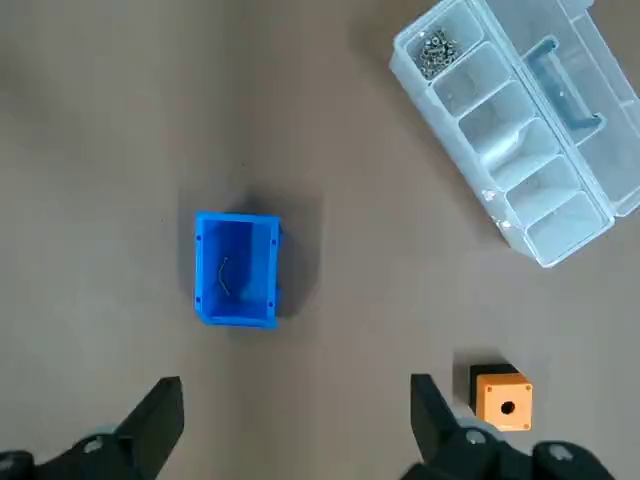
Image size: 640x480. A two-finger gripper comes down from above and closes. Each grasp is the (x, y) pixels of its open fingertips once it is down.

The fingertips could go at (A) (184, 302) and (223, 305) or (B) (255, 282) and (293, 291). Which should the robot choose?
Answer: B

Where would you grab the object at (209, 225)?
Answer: [[264, 273], [286, 274]]

